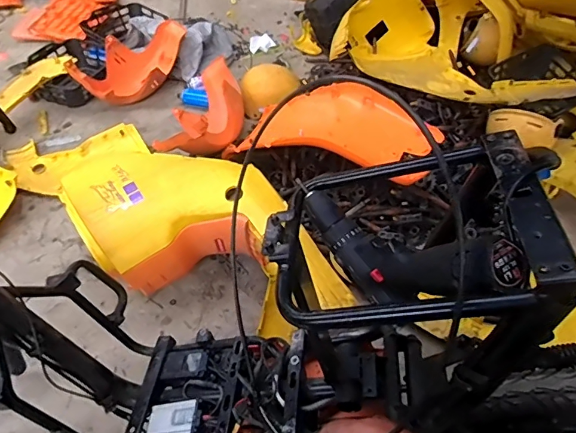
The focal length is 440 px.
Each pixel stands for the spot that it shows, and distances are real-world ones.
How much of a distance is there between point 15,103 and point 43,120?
0.105 metres

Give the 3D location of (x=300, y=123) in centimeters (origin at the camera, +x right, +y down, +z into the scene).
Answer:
(3.9, -28.0, 131.9)

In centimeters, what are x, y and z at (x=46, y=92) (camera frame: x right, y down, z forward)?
(-89.1, -45.7, 161.2)

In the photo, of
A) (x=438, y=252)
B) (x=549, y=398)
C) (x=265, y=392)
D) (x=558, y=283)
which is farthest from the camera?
(x=265, y=392)

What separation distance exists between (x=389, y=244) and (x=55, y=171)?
4.196ft

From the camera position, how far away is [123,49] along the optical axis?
5.497 ft

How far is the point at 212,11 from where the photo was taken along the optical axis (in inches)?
90.07

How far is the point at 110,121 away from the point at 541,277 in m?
1.554

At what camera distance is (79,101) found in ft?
5.358

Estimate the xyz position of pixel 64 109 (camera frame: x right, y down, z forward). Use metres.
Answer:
(-0.830, -0.398, 1.621)

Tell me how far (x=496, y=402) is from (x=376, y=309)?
41.5cm

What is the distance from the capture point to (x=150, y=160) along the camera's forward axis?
105.3 cm

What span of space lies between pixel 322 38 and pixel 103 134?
1032mm

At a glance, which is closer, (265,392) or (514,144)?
(514,144)

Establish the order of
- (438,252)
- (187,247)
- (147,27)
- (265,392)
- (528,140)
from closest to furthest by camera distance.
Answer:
(438,252) < (265,392) < (187,247) < (528,140) < (147,27)

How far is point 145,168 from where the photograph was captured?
1.032 meters

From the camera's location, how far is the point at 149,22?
175.2 centimetres

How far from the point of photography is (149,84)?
5.416 ft

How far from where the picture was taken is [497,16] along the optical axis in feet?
4.568

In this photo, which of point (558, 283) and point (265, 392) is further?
point (265, 392)

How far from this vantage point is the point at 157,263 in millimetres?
999

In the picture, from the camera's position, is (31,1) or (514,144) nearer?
(514,144)

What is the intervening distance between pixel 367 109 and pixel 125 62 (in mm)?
972
